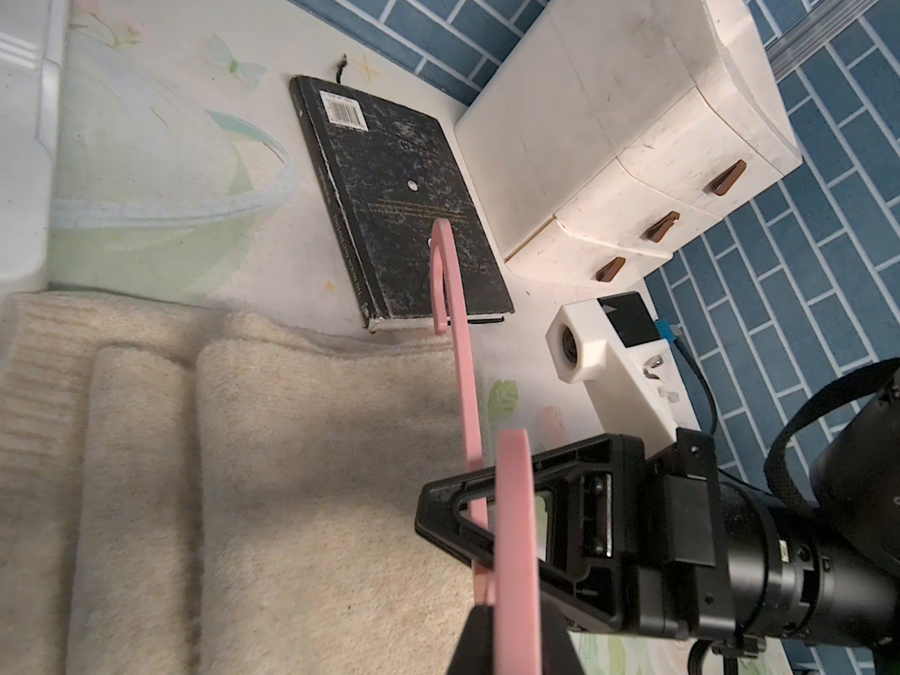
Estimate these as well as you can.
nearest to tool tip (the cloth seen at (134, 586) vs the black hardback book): the cloth
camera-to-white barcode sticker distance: 40.0 cm
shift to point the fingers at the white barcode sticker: 14.4 cm to the left, 7.5 cm up
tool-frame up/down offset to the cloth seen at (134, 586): 7.4 cm down
